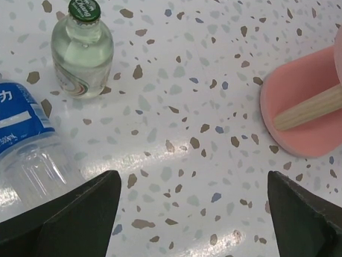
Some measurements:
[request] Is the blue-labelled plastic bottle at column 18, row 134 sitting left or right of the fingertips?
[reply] Left.
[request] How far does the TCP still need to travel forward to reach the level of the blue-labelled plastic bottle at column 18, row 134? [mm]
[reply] 118 millimeters.
